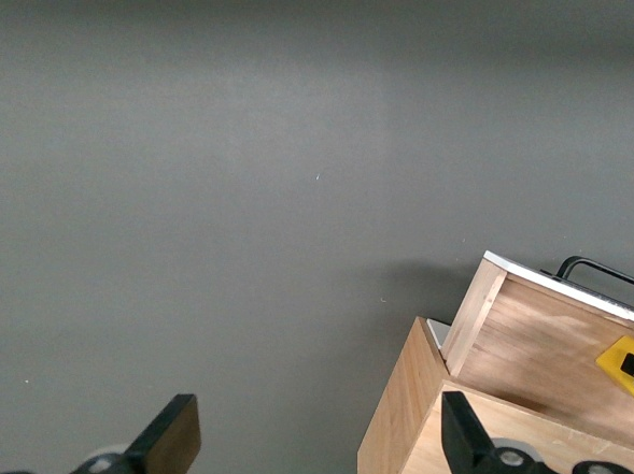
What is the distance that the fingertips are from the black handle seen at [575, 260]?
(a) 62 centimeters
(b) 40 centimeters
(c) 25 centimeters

(b)

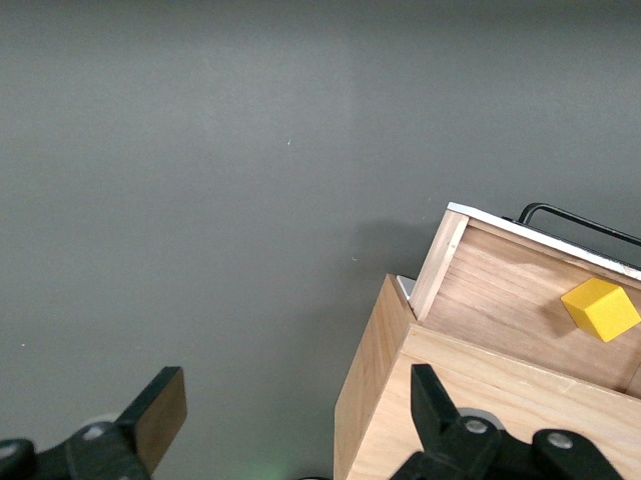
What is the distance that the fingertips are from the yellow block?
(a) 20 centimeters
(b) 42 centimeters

(b)

